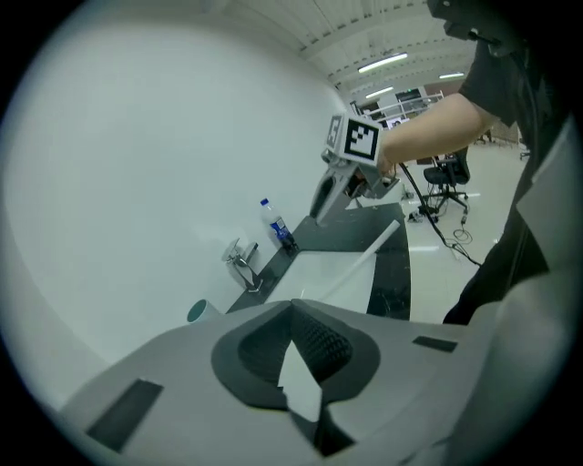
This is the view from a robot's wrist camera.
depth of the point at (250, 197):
0.60 meters.
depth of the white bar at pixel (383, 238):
0.44 meters.
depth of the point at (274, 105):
0.76 meters.
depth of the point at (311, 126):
1.11 meters.
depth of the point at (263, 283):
0.53 meters.
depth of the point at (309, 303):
0.10 meters.
